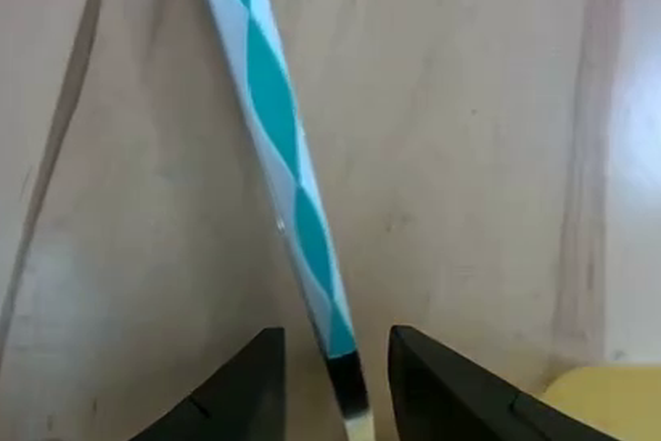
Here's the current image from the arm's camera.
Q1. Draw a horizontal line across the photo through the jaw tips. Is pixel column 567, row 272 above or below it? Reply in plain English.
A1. In the photo, pixel column 567, row 272 is above the jaw tips.

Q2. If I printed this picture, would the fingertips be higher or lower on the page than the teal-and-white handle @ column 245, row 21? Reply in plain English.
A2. The fingertips are lower in the picture.

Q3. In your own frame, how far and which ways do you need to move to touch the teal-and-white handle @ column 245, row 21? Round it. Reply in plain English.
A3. I can touch the teal-and-white handle with my fingertips by moving 0.02m left, 0.06m up and 0.02m forward.

